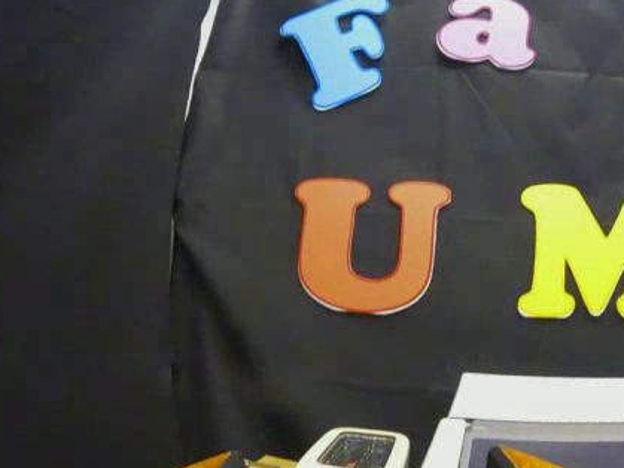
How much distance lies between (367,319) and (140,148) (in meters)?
0.588

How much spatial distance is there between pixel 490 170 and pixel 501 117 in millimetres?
136

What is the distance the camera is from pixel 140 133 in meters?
0.899

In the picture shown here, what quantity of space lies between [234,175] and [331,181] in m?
0.209

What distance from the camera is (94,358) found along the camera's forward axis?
78.9 centimetres

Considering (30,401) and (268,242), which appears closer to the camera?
(30,401)

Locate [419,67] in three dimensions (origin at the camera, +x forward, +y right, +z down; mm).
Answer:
(961, 223, -414)

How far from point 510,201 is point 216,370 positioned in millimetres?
707

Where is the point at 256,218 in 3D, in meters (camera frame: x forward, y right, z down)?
(0.973, -0.114, -0.037)

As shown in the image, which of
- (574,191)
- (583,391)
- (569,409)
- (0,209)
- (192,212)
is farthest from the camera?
(192,212)

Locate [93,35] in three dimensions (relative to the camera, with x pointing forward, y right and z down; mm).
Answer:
(782, -437, -435)

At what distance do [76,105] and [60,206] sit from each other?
0.211 meters

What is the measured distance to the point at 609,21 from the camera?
847 mm

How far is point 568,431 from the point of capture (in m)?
0.393

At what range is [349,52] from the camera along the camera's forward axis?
3.304 feet

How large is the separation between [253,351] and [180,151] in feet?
1.659

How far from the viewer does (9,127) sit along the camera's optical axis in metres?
0.665

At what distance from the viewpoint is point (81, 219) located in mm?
789

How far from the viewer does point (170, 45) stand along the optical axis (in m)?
0.948

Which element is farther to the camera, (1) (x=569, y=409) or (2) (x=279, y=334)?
(2) (x=279, y=334)

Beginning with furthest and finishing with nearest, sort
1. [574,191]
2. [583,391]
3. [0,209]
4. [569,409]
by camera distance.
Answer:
[574,191]
[0,209]
[583,391]
[569,409]

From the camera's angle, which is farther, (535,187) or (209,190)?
(209,190)

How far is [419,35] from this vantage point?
0.972m
